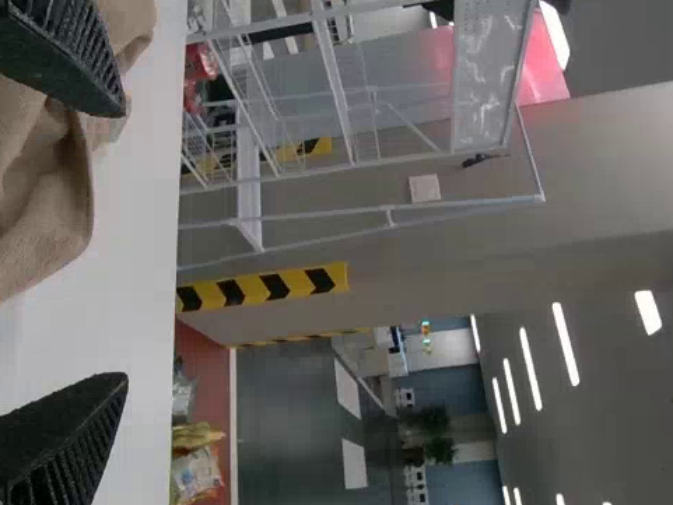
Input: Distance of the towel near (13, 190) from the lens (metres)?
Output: 0.314 metres
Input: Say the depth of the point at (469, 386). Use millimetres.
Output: 9325 millimetres
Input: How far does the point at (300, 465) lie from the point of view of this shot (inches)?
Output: 168.8 inches
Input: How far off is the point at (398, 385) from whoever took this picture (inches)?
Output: 374.2 inches
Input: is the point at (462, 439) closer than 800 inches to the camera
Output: yes
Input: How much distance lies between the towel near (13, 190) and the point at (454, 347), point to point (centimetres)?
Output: 955.6 centimetres
